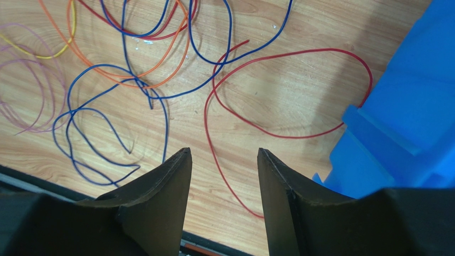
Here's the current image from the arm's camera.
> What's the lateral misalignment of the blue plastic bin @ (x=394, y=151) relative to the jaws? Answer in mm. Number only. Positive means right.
95
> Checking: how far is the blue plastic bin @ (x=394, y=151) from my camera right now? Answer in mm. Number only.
126
